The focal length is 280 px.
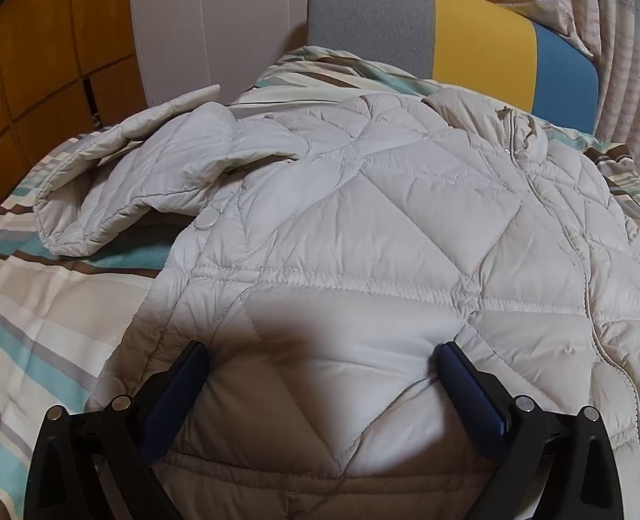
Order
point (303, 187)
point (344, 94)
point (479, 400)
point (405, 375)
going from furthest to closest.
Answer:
point (344, 94) > point (303, 187) > point (405, 375) > point (479, 400)

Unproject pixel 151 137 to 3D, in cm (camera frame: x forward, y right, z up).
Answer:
(17.0, -12.9, 9.4)

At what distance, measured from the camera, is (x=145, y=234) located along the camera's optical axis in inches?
6.66

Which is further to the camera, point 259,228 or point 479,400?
point 259,228

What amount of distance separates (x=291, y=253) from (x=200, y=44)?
1349 mm

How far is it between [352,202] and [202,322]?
0.088 metres

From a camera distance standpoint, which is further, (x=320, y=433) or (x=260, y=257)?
(x=260, y=257)

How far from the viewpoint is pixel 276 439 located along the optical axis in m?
0.073

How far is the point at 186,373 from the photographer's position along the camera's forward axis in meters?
0.081

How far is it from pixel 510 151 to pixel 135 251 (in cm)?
33.9

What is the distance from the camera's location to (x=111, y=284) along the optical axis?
0.140 m

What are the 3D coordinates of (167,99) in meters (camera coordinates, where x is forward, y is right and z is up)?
(1.101, -0.782, 0.828)

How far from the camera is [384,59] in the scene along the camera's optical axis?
642mm

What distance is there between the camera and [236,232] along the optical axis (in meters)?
0.121

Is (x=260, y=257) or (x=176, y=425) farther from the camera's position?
(x=260, y=257)

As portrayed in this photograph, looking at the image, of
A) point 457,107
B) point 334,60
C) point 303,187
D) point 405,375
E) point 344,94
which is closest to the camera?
point 405,375

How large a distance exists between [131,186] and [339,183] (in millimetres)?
119

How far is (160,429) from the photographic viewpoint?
6.1cm

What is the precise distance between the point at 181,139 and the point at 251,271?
10.4cm

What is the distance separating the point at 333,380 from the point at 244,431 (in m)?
0.034

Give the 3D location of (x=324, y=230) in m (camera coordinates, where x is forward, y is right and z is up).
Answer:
(0.120, 0.002, 0.013)

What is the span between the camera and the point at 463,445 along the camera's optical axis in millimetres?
67

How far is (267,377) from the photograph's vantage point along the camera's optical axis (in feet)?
0.285
